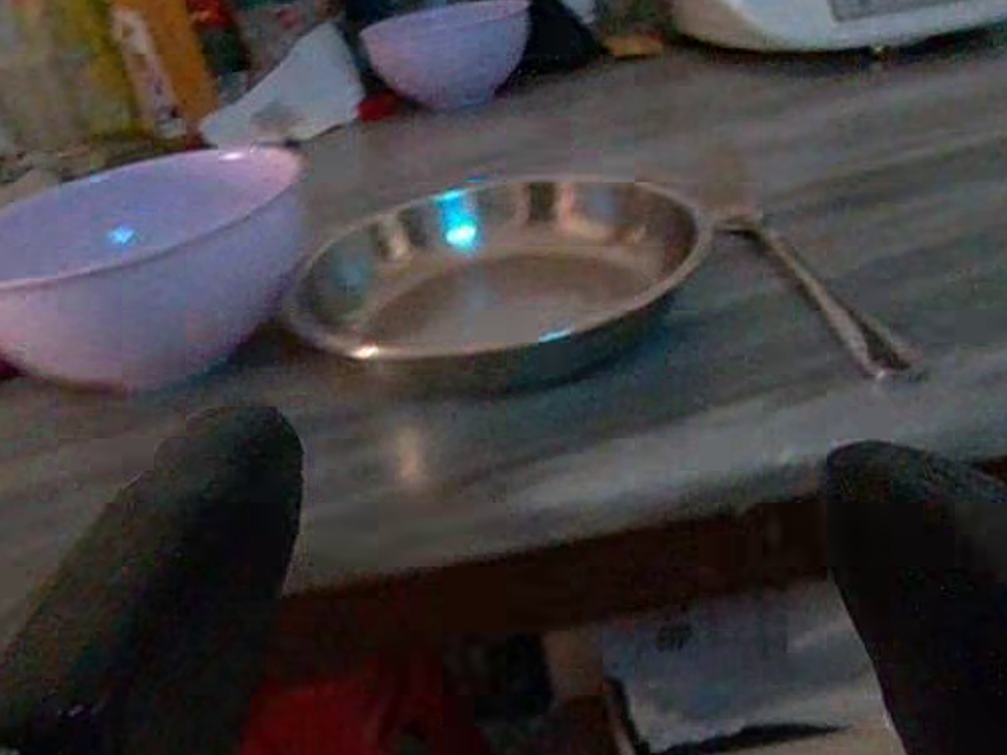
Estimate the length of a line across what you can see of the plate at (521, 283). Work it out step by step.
Real span ≈ 14.5 cm
Opposite edges: (282, 316), (705, 258)
Span in the image = √((705 − 282)² + (316 − 258)²) = 427 px
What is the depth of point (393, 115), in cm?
64.8
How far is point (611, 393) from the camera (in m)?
0.251
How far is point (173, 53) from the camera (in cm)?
59.5
